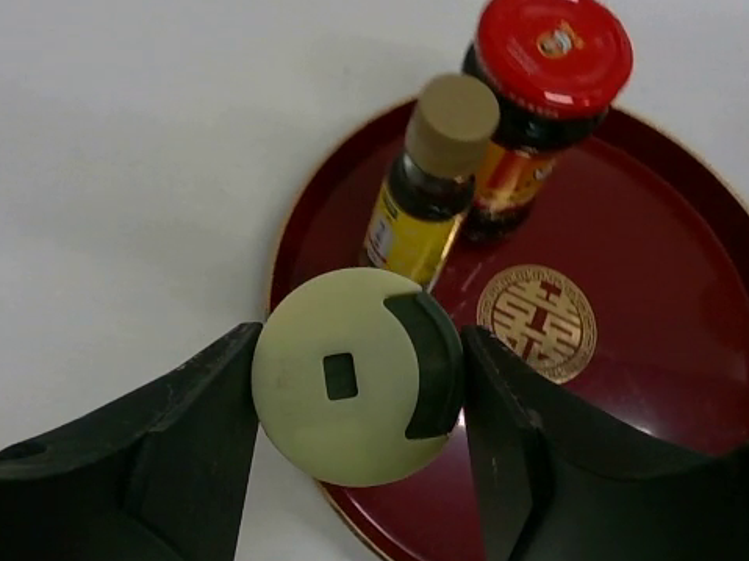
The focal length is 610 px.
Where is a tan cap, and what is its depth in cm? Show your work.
Pixel: (457, 114)
Endpoints: (434, 176), (470, 78)
Apparent span = √((470 − 434)² + (176 − 78)²) = 104 px
True span ≈ 3.6 cm
Depth = focal length × true span ÷ apparent span = 610 × 3.6 ÷ 104 = 21.1 cm
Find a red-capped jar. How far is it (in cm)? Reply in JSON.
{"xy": [551, 50], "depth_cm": 24.2}
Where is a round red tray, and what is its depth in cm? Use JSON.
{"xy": [645, 293], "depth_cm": 36.1}
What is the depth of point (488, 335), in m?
0.135
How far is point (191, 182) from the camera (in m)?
0.352
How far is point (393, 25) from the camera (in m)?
0.417
